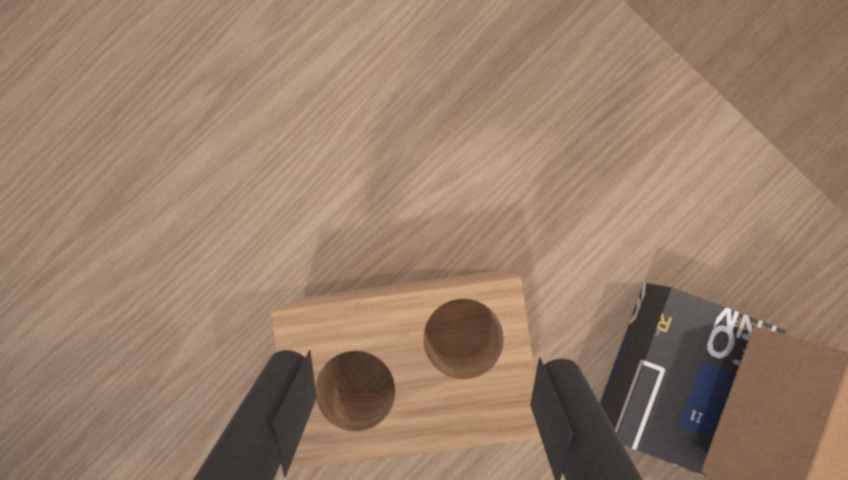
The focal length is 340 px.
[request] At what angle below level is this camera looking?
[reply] 89°
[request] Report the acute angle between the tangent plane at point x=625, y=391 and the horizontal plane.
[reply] 90°
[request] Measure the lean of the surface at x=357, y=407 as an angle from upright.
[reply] 0°
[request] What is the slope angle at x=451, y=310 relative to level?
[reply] 0°
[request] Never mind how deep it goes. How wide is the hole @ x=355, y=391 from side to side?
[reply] 33 mm
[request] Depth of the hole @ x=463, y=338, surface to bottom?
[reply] 33 mm
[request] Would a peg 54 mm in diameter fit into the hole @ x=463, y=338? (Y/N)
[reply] N
